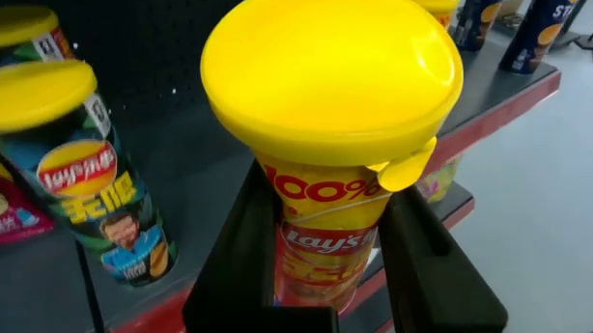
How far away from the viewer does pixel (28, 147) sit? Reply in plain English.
That's 0.179 meters.
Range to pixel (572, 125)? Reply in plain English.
2.052 meters or so.
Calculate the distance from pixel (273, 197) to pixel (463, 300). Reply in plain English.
It's about 0.055 meters.
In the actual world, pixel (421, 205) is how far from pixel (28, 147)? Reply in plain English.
Around 0.210 meters.
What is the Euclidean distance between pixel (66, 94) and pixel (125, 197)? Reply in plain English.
Looks like 0.086 meters.
